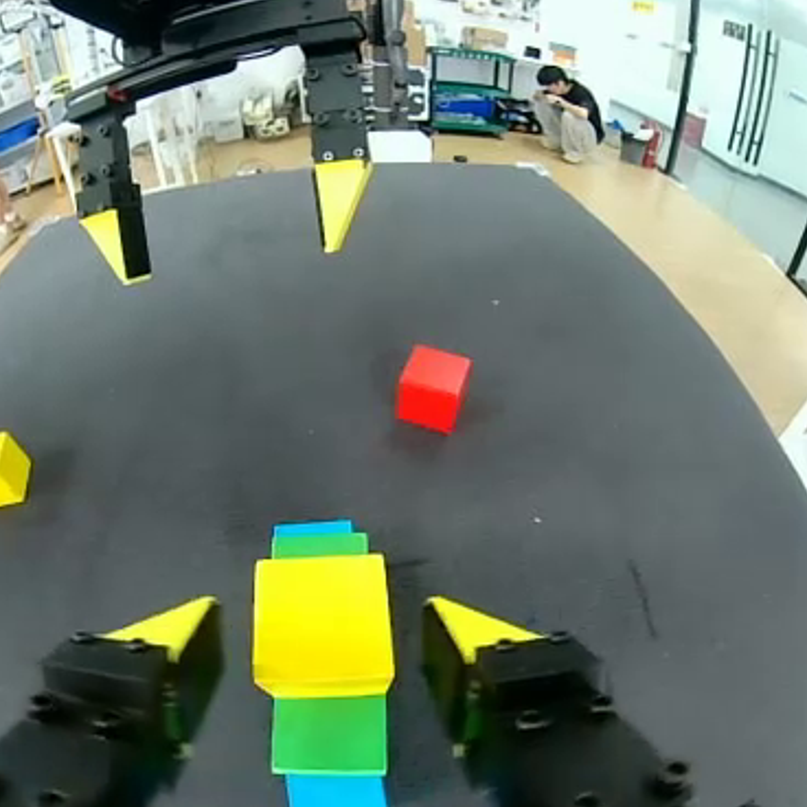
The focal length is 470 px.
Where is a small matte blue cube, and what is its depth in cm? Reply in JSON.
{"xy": [327, 803], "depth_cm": 11.1}
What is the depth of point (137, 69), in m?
0.14
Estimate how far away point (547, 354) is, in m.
0.27
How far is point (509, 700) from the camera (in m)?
0.07
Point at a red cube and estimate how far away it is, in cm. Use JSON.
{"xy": [435, 376], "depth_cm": 22.5}
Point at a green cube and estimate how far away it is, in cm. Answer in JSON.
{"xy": [321, 737], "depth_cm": 10.3}
